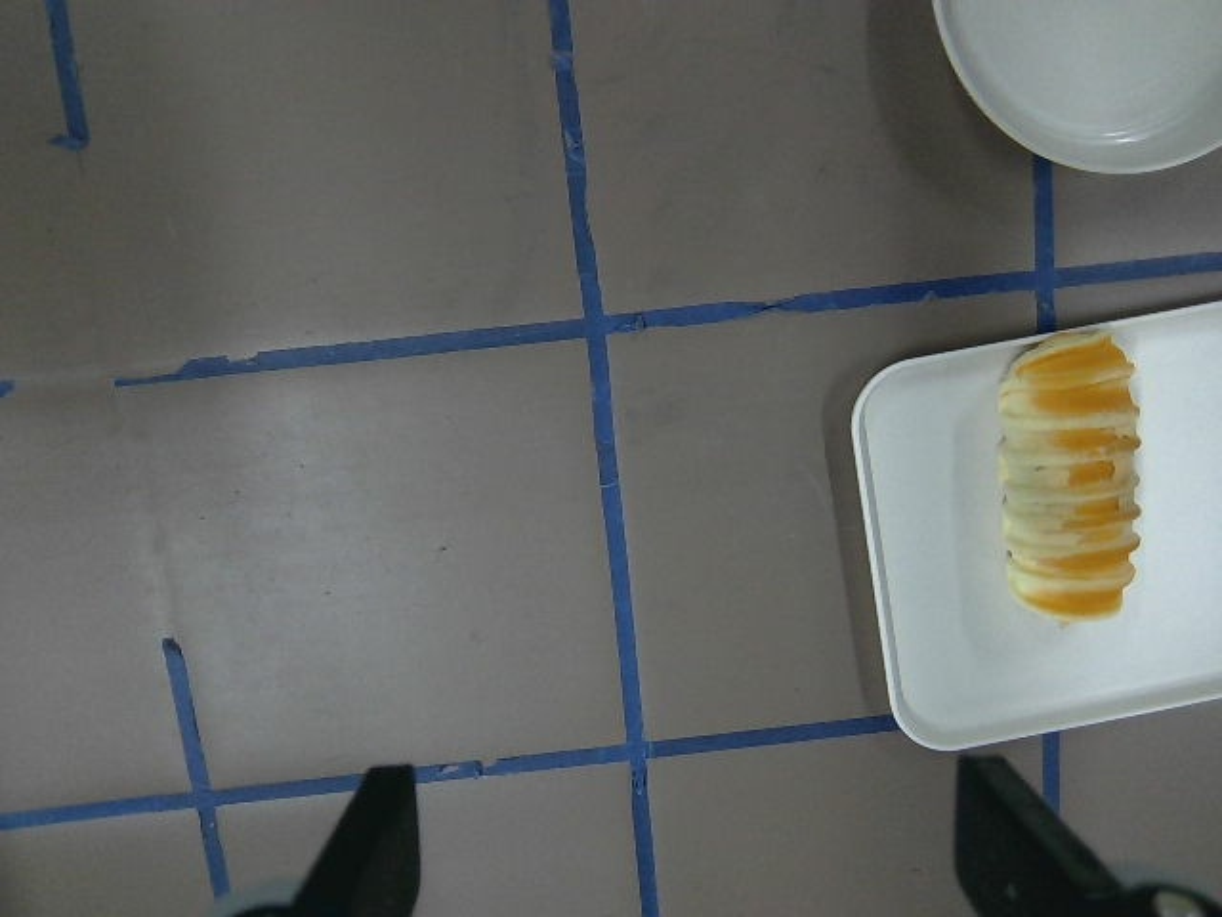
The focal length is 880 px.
Physically, the bread is about 14.8 centimeters in length.
The bread has a depth from the camera of 43.8 centimeters.
